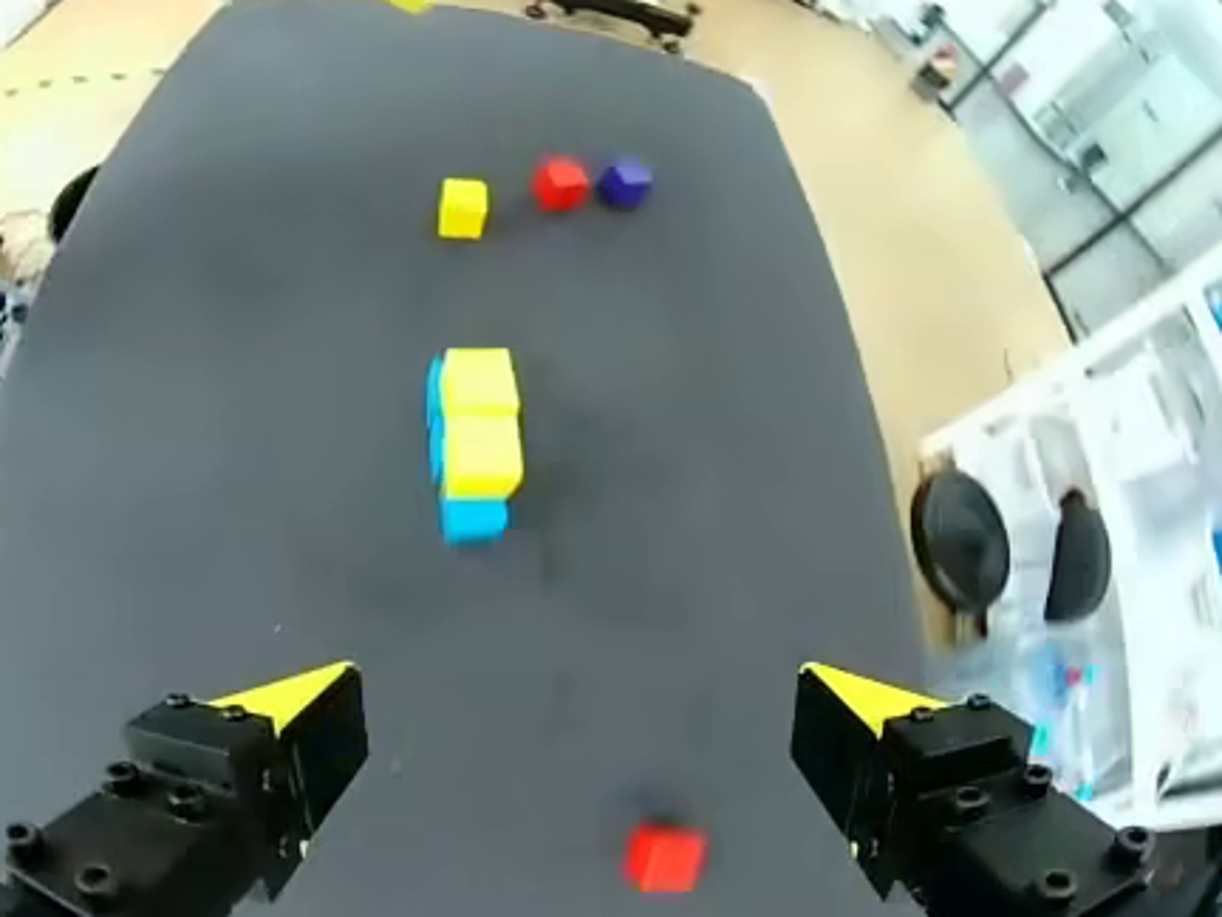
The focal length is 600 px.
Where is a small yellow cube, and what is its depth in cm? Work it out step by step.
Location: (479, 383)
Edge pixels: (442, 383), (516, 383)
Size in the image = 516 - 442 = 74 px
Real size: about 3.4 cm
Depth = focal length * real size / size in the image = 600 * 3.4 / 74 = 27.6 cm
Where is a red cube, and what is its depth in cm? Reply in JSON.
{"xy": [561, 185], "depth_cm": 42.2}
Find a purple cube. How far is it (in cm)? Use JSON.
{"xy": [623, 185], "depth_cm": 45.1}
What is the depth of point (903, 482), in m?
1.55
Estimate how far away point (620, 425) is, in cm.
39.1
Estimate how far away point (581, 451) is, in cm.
37.4
